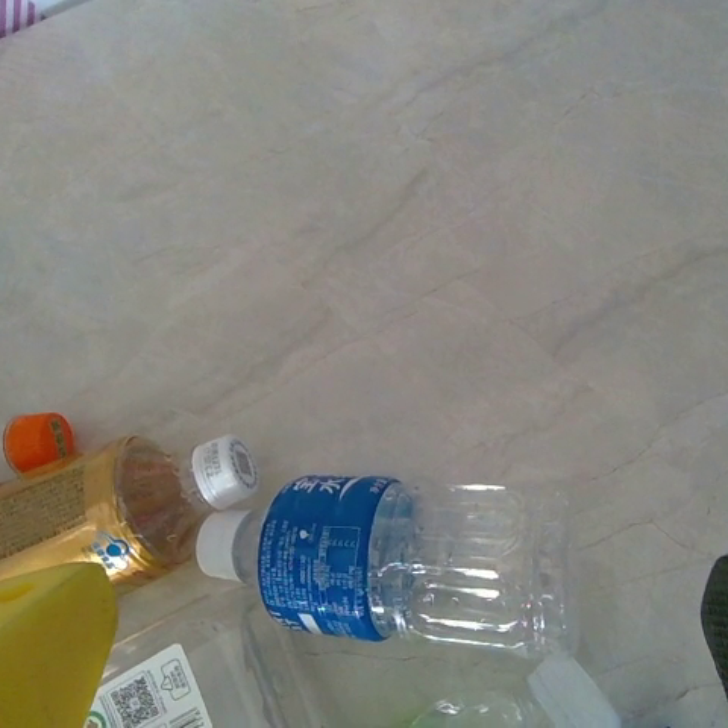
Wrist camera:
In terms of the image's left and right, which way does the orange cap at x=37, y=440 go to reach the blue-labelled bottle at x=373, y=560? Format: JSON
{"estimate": "right"}
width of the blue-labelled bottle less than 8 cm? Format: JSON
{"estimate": true}
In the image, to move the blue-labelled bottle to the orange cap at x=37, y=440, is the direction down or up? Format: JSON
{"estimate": "up"}
